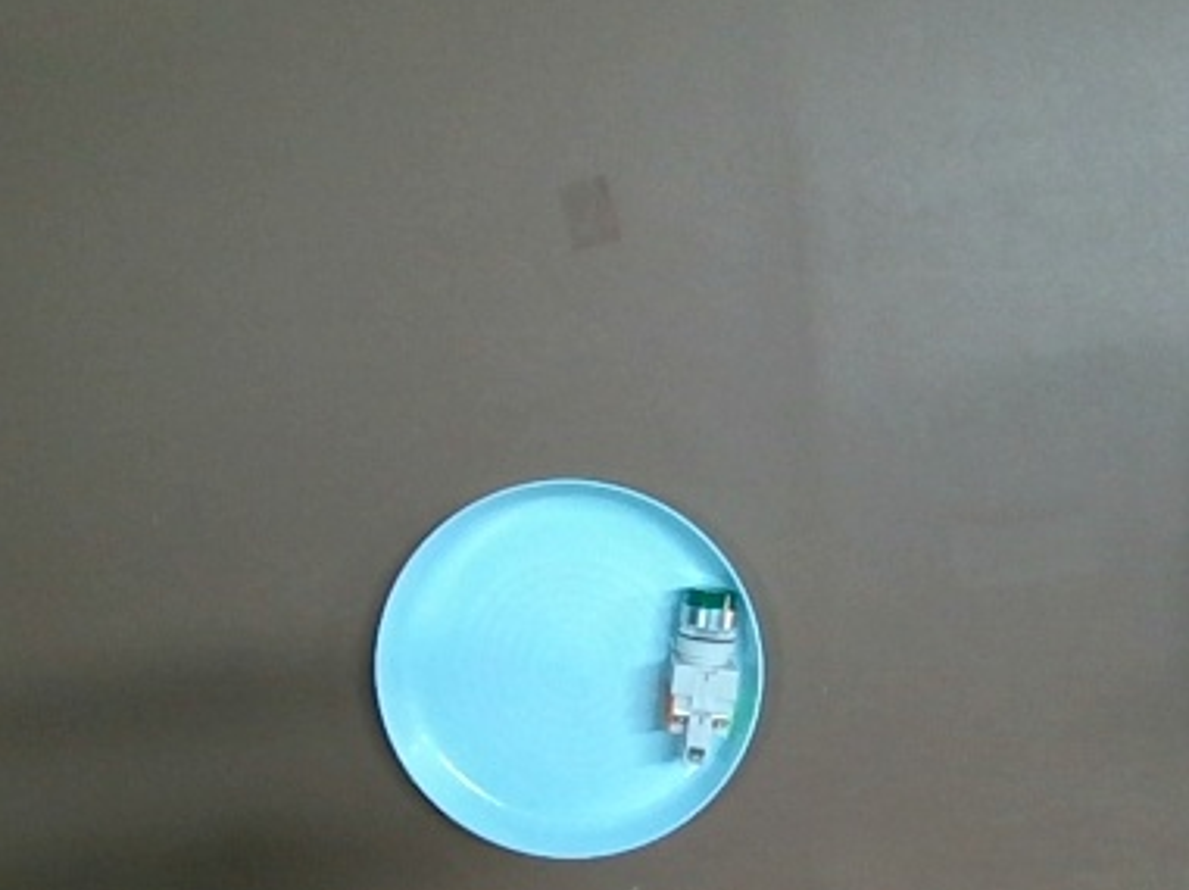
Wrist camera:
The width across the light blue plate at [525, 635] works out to 18.5cm.
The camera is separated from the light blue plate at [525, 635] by 58.7cm.
